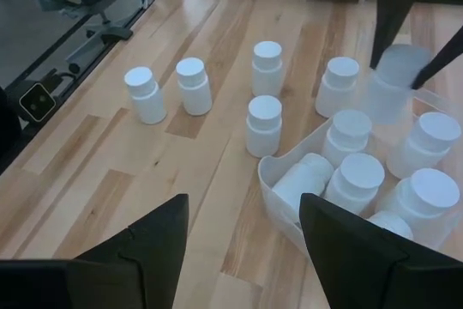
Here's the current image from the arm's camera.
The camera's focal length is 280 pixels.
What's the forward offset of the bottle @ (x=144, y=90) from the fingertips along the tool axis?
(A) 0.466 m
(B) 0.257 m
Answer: (B) 0.257 m
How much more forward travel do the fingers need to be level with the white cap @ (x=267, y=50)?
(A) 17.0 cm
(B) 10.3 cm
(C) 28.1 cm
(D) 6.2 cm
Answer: (C) 28.1 cm
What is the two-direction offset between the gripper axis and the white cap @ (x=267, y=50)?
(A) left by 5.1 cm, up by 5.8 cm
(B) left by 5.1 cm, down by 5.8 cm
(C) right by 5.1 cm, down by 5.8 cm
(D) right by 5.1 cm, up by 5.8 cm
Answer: (D) right by 5.1 cm, up by 5.8 cm
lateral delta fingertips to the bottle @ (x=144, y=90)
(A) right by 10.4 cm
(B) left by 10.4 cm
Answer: (B) left by 10.4 cm
